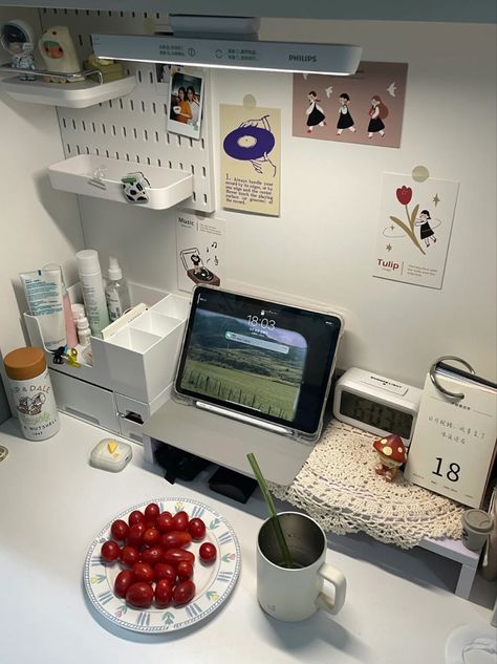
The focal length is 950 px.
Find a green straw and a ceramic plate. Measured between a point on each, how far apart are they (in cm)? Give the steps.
Green straw: at (272, 511), depth ≈ 117.5 cm
Ceramic plate: at (202, 576), depth ≈ 124.6 cm
Gap in the image plane ≈ 13.2 cm
Depth gap = 124.6 - 117.5 = 7.1 cm
Total distance = √(gap in the image plane² + depth gap²) = √(13.2² + 7.1²) = 15.0 cm
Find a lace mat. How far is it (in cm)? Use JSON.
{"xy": [367, 493], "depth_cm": 126.3}
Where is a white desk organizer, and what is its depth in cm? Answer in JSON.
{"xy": [123, 366], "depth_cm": 140.4}
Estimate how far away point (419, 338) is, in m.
1.329
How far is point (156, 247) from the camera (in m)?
1.512
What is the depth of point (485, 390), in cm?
120.9
